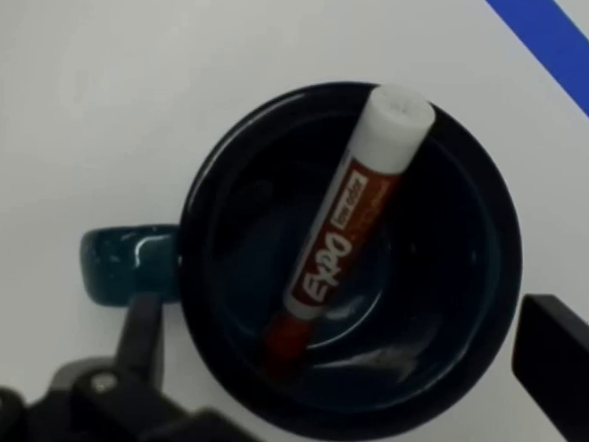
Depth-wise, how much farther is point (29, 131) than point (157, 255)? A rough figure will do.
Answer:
Depth difference is 5cm.
